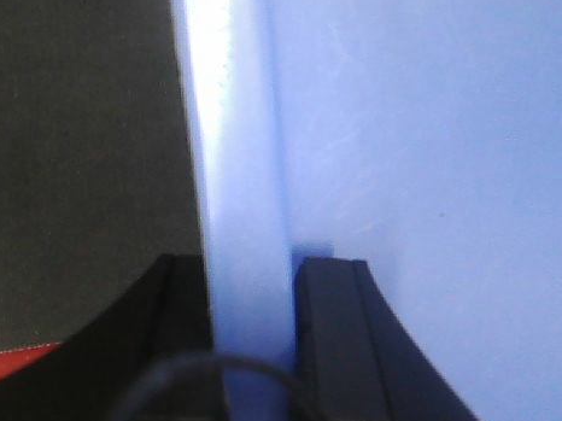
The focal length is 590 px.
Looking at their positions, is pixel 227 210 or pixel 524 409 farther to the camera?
pixel 524 409

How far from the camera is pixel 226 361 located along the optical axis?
0.091 meters

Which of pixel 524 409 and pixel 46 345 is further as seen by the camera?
pixel 46 345

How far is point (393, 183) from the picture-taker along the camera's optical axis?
13.6 cm

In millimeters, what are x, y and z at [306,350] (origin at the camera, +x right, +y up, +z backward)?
(4, -20, -87)

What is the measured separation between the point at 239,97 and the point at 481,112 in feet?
0.237

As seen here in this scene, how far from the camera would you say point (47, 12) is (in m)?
0.344

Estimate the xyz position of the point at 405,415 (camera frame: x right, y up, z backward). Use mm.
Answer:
(14, -24, -72)

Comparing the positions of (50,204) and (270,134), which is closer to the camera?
(270,134)

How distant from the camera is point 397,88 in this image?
13.0 centimetres

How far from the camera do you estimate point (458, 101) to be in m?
0.134

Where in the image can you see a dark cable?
(240,363)

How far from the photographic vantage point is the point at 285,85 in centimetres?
12.4

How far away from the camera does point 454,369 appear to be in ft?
0.518

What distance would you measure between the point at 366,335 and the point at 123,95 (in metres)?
0.302

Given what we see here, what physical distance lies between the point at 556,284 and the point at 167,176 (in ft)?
0.843

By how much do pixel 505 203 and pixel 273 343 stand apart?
3.00 inches

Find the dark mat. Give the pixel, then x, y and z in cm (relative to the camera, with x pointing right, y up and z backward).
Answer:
(21, 124), at (-15.3, 5.1, -34.3)

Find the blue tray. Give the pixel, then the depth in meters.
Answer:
(457,150), 0.137 meters

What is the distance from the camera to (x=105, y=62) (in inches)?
13.89
